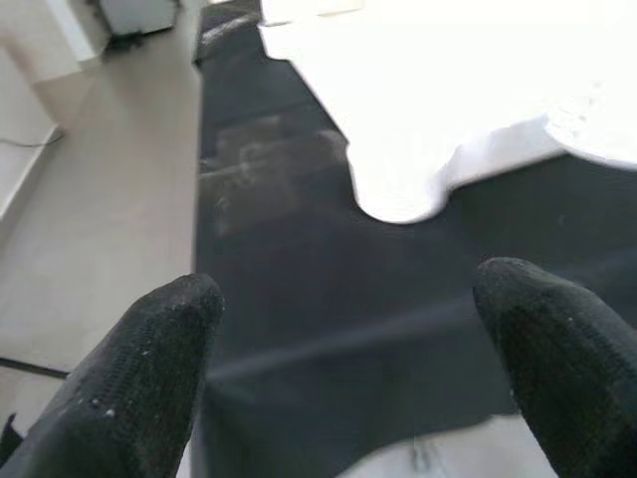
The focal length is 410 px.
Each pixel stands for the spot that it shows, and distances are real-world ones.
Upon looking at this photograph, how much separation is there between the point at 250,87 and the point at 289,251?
27.8 cm

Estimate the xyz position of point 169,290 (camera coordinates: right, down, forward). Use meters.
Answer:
(-0.032, 0.011, 0.085)

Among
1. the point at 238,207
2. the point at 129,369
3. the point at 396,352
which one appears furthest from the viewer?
the point at 238,207

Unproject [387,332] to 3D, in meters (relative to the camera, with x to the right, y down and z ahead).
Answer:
(0.037, 0.051, 0.226)

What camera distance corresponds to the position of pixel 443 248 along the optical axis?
0.252 meters

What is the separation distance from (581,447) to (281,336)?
184 mm

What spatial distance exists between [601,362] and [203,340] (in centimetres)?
7.2

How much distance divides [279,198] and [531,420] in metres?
0.259

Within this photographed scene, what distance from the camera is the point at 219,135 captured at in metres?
0.404

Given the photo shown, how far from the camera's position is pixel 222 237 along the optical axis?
29.5cm

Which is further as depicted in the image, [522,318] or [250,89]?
[250,89]

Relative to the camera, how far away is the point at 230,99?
0.456 meters

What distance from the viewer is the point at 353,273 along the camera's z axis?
0.829 ft

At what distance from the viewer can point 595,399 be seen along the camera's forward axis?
60 mm

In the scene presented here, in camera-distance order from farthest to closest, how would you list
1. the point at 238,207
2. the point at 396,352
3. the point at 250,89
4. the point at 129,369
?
the point at 250,89, the point at 238,207, the point at 396,352, the point at 129,369

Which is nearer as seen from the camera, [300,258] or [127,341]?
[127,341]

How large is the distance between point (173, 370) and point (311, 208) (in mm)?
235

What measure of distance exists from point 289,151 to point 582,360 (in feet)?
1.055

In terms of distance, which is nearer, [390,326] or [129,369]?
[129,369]

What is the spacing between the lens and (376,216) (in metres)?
0.276

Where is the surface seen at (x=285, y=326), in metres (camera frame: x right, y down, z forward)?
(-0.022, 0.050, 0.237)

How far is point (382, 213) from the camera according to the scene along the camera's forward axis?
27.2 centimetres

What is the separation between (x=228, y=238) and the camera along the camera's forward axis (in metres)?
0.293
